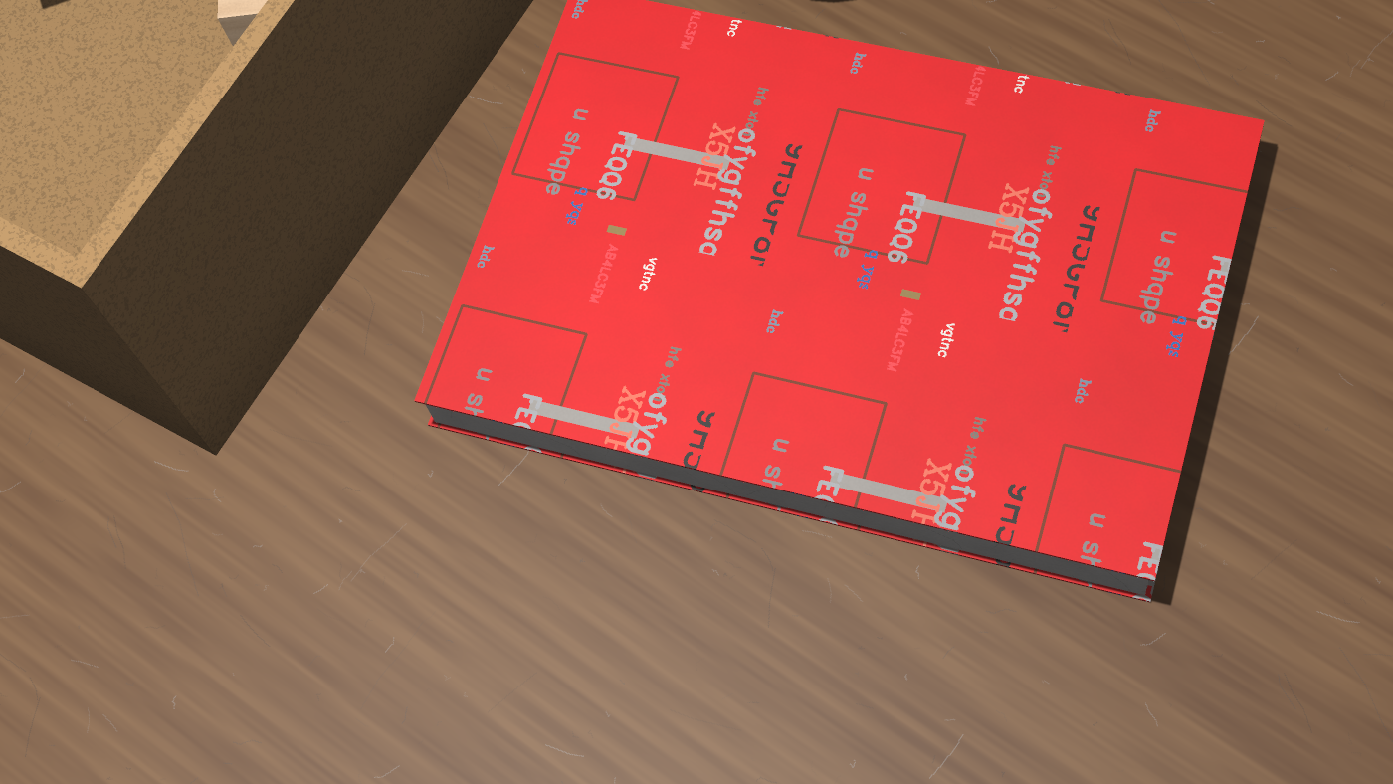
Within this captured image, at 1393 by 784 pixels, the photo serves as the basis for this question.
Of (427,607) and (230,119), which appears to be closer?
(230,119)

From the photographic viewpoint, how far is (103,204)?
2.506 feet

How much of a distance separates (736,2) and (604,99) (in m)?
0.068

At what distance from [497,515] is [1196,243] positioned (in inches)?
9.23

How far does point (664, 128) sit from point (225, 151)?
152 mm

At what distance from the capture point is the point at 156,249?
639mm

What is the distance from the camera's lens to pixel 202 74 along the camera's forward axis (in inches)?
30.77

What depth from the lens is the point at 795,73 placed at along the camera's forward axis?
73.4 centimetres

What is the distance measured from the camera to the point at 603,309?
0.705 metres

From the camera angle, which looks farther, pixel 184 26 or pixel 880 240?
pixel 184 26

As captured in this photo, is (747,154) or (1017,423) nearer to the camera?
(1017,423)

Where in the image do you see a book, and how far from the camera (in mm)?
(853, 287), 698 mm

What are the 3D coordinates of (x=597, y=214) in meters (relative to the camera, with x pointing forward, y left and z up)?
(0.720, 0.032, 0.058)

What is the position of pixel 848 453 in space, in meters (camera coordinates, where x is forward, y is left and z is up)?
(0.675, -0.046, -0.019)

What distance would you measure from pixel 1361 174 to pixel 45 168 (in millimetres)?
445

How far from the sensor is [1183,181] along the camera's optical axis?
700 mm

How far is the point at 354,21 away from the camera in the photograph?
2.234ft

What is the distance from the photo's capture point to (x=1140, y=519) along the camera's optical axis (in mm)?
656
